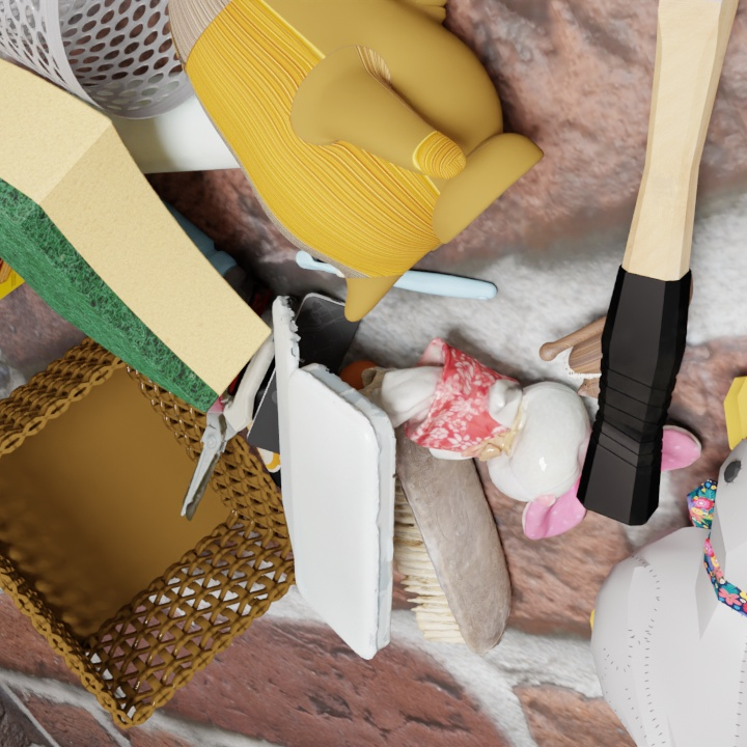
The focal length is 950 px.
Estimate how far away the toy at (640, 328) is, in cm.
54.7
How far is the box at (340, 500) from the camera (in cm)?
66.1
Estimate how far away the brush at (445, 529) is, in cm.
73.0
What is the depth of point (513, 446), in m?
0.57
